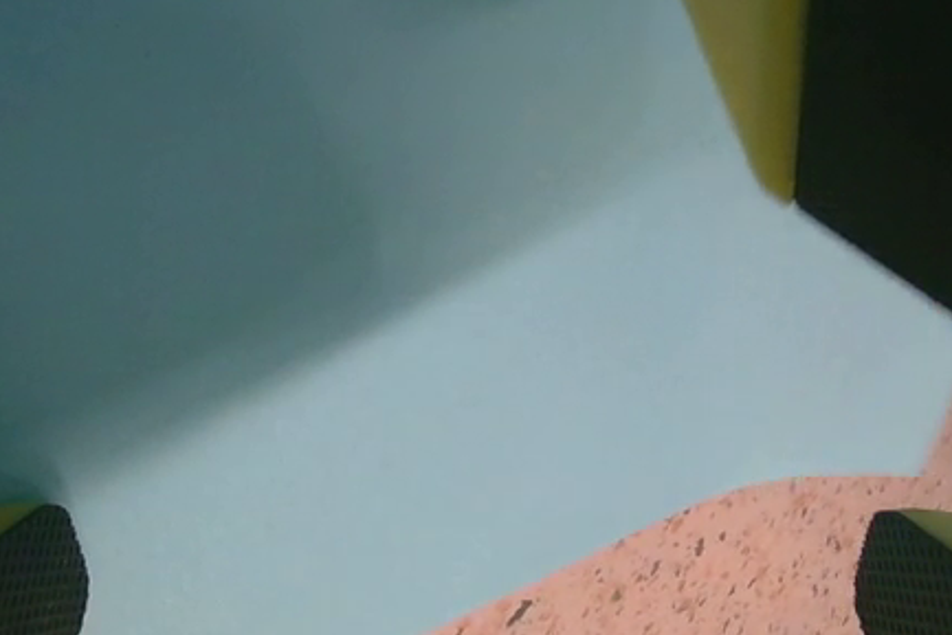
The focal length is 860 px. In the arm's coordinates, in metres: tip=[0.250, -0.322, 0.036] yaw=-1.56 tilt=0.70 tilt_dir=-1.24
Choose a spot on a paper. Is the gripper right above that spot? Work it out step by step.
Paper: at (302, 143)
Spot straight below the gripper: (340, 445)
Gap right in the image ≈ -0.004 m
Gap up in the image ≈ 0.041 m
Image right, in the arm's axes = (cos(yaw), sin(yaw)) = (cos(-1.56), sin(-1.56)) = (0.011, -1.000)
Image up, in the arm's axes = (-sin(yaw), cos(yaw)) = (1.000, 0.011)
Move = gap right · image right + gap up · image up = -0.004 · (0.011, -1.000) + 0.041 · (1.000, 0.011) = (0.041, 0.004) m
Goal = tip + move = (0.250, -0.322) + (0.041, 0.004) = (0.291, -0.318) m
Length of the move = √(0.041² + 0.004²) = 0.041 m
Lined up (within 0.02 m)? 0.041 ≥ 0.02, so no
